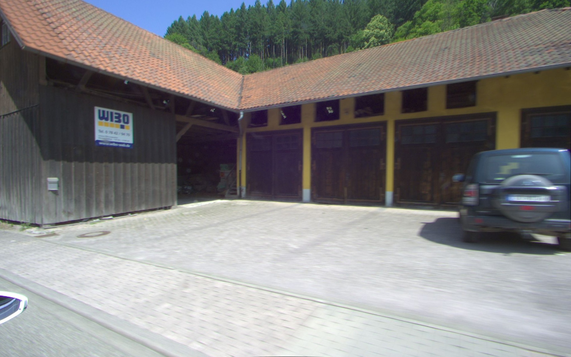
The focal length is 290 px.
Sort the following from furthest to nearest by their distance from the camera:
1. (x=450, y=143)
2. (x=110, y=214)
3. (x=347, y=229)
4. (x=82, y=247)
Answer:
(x=450, y=143) → (x=110, y=214) → (x=347, y=229) → (x=82, y=247)

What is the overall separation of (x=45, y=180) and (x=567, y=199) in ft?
40.7

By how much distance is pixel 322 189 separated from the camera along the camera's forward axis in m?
13.8

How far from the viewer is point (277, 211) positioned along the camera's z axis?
1177 centimetres

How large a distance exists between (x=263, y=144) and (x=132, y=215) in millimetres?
7164

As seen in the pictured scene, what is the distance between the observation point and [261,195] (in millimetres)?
15577

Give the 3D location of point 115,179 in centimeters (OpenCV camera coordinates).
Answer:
(-609, -16, 1042)

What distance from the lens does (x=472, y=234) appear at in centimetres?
574

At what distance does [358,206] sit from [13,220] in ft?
43.6

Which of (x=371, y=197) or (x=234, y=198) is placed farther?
(x=234, y=198)

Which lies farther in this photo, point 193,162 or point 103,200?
point 193,162

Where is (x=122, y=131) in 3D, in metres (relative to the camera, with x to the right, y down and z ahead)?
(-5.90, -1.83, 10.56)

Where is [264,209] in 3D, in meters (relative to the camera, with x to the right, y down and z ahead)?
(-0.88, 1.03, 12.28)

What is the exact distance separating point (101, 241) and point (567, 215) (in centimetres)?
964

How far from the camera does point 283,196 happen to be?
14.9 metres

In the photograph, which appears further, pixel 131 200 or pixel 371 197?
pixel 371 197

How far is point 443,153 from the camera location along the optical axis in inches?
439

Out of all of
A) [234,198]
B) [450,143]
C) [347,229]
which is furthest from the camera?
[234,198]

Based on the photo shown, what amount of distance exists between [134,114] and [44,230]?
4.73 meters

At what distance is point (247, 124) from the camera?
1605 centimetres

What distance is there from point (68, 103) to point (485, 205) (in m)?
11.5

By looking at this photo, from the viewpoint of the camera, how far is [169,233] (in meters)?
7.89

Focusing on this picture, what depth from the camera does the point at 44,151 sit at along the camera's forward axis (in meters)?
8.63
